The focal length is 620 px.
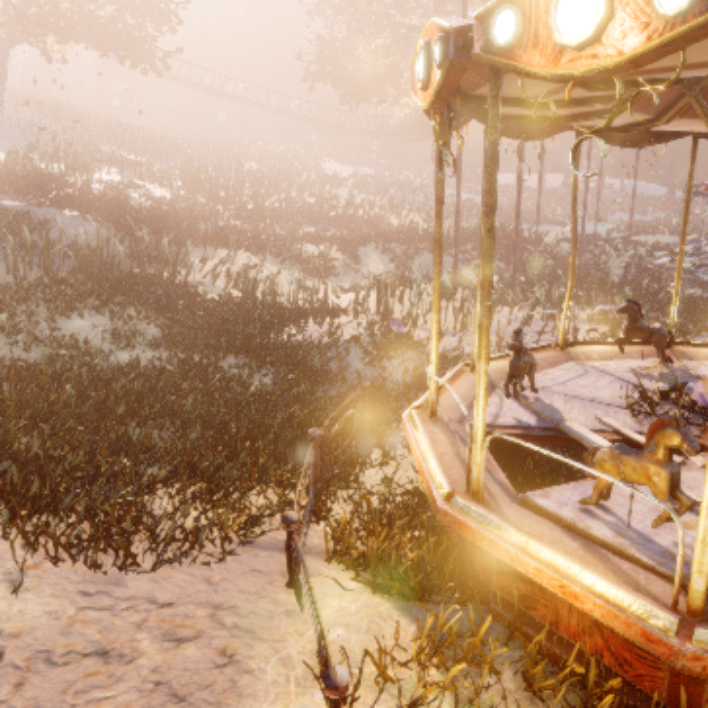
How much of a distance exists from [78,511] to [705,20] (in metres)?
6.35

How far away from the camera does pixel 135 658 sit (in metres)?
4.56

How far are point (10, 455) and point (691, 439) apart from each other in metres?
6.70

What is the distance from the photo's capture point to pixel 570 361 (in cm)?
923

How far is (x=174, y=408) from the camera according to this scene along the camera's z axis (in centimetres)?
933

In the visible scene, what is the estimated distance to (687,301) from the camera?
19.9m

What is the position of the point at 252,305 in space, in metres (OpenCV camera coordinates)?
(-2.34, -1.20, 15.64)

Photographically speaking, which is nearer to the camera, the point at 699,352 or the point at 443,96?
the point at 443,96

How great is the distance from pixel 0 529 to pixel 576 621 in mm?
4889

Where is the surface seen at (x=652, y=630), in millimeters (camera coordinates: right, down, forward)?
(1791, 1651, 3536)

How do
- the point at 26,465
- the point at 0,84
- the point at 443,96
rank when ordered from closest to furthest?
1. the point at 443,96
2. the point at 26,465
3. the point at 0,84

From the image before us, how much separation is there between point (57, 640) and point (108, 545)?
4.31ft

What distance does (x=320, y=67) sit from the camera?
125 feet

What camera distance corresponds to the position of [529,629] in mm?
5050

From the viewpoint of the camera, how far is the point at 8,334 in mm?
11841

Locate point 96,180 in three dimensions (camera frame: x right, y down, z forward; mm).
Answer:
(-12141, -8437, 32071)

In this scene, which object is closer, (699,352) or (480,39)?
(480,39)

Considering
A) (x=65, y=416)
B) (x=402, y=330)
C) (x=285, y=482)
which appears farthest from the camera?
(x=402, y=330)

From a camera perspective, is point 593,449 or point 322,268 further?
point 322,268

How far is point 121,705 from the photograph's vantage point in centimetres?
406

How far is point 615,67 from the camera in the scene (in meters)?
3.25

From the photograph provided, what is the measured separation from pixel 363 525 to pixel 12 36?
30.5 meters

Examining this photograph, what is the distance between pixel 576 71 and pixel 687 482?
398 cm
